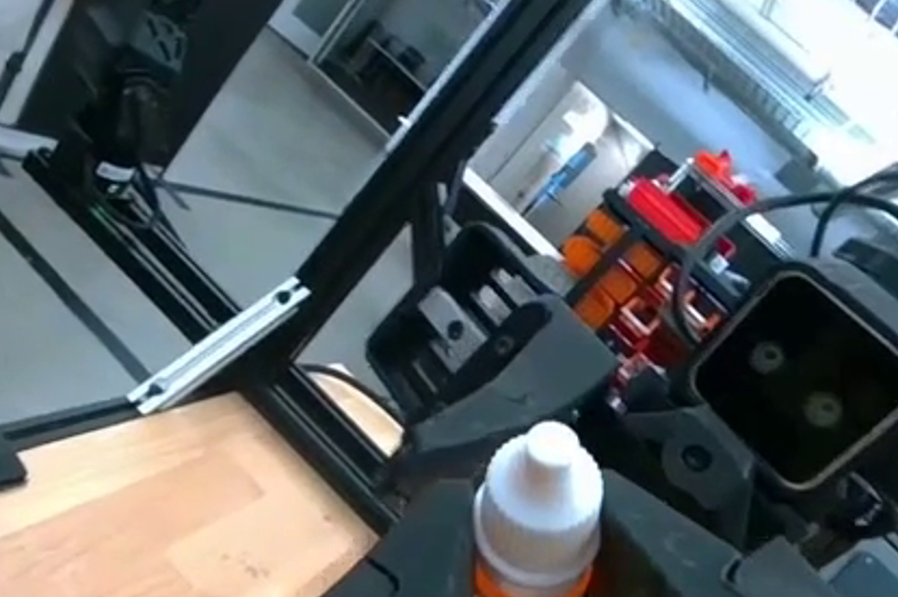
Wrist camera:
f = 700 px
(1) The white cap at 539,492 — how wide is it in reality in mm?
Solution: Close to 16 mm.
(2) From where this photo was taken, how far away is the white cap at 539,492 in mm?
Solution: It's roughly 87 mm from the lens.
